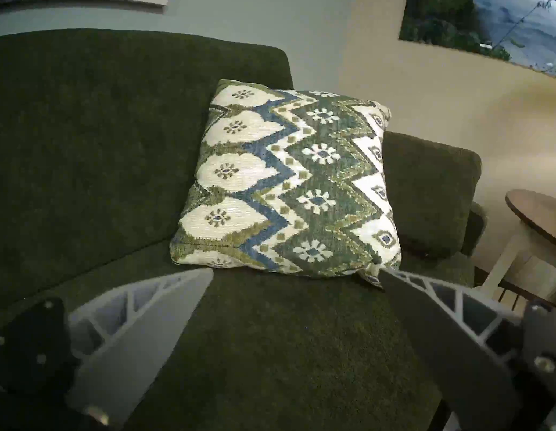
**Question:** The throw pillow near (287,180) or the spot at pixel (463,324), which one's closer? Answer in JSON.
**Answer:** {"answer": "spot at pixel (463,324)"}

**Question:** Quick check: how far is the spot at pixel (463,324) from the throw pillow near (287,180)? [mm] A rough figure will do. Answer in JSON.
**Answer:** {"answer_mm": 362}

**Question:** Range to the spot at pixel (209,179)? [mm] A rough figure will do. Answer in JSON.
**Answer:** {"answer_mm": 436}

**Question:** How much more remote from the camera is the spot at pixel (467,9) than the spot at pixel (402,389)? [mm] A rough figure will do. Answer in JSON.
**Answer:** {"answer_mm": 687}

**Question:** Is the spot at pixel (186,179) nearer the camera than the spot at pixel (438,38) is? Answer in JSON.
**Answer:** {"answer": true}

